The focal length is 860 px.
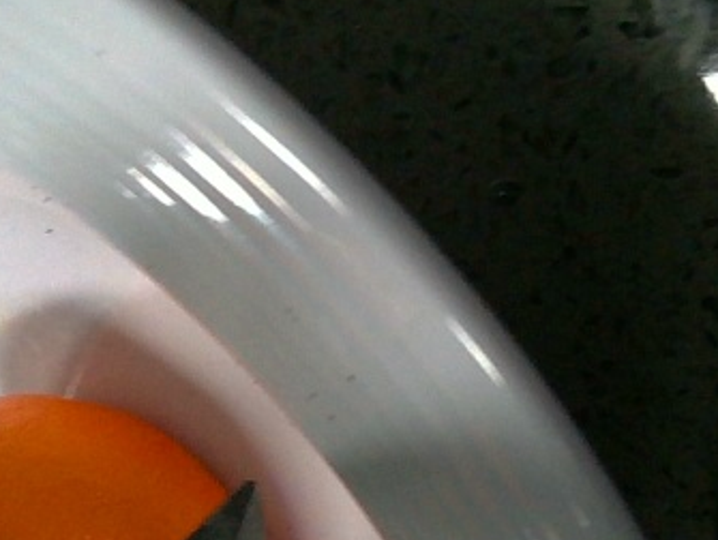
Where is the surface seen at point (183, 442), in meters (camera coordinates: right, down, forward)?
(-0.027, 0.027, 0.131)

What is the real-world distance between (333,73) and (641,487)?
0.063 metres

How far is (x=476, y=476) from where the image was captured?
7.3 centimetres

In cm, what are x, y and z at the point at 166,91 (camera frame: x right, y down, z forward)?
(-1.6, -1.5, 7.3)

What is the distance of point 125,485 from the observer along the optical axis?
0.401 ft

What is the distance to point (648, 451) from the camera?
101mm

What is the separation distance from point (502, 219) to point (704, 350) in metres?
0.027

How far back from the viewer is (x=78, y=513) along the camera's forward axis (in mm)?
117

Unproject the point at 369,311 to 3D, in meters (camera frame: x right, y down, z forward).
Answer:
(0.001, 0.004, 0.072)

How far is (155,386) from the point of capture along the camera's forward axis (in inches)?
5.04

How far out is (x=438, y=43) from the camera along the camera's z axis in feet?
0.307

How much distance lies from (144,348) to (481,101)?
0.204 ft

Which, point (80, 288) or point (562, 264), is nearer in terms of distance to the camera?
point (562, 264)

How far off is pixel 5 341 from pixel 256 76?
92mm

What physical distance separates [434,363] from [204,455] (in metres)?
0.069

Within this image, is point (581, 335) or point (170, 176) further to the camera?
point (581, 335)

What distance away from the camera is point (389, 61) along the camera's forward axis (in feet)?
0.318

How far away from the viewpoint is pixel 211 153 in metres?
0.073

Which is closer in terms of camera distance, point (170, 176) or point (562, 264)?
point (170, 176)

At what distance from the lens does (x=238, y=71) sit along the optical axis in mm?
70

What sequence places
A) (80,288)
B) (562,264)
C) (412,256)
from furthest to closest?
(80,288), (562,264), (412,256)

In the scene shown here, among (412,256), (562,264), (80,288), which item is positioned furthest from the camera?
(80,288)

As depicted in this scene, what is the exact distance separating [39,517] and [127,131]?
0.212ft
